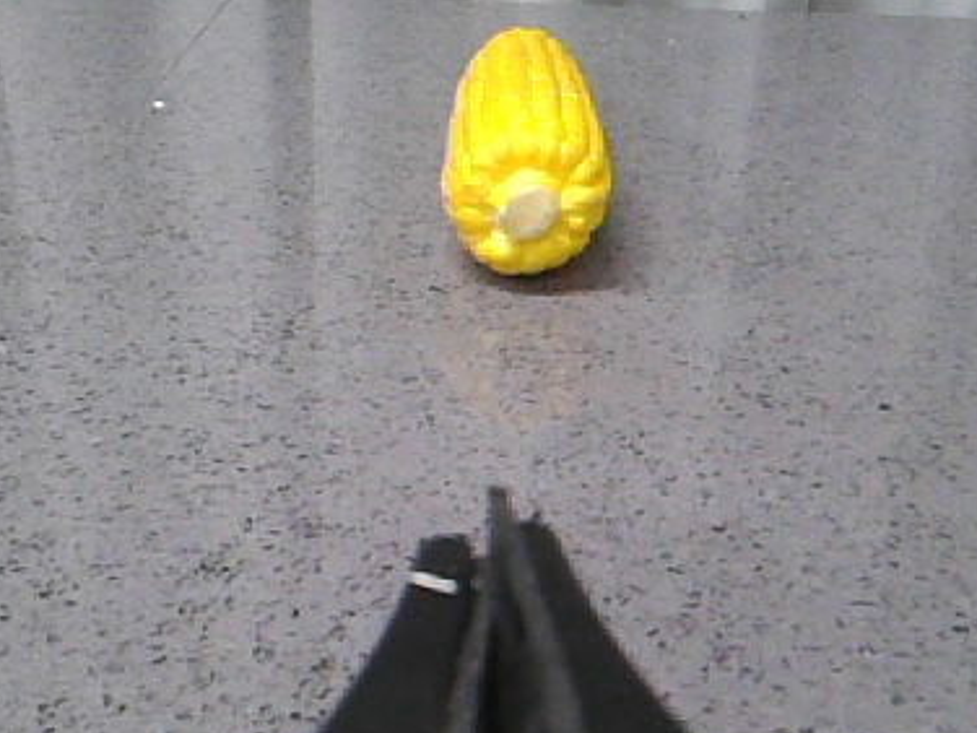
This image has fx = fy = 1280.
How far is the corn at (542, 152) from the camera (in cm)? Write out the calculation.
Real size ~ 4.7 cm
Endpoints: (448, 152), (609, 152)
Size in pixels = 609 - 448 = 161 px
Depth = focal length * real size / size in pixels = 1280 * 4.7 / 161 = 37.4 cm
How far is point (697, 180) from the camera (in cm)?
45.6
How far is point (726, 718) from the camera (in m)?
0.22
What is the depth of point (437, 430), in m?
0.30
